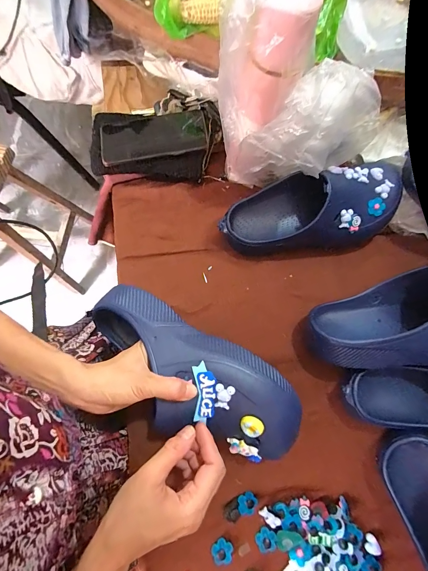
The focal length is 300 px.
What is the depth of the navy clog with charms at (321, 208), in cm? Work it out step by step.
Edges: (218, 225), (401, 198)
True size ≈ 26.9 cm
Apparent size = √((401 - 218)² + (225 - 198)²) = 185 px
Depth = focal length × true size / apparent size = 300 × 26.9 / 185 = 43.6 cm
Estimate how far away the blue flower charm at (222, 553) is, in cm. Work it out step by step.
Edges: (221, 536), (221, 565)
True size ≈ 3.4 cm
Apparent size = 565 - 536 = 29 px
Depth = focal length × true size / apparent size = 300 × 3.4 / 29 = 35.2 cm
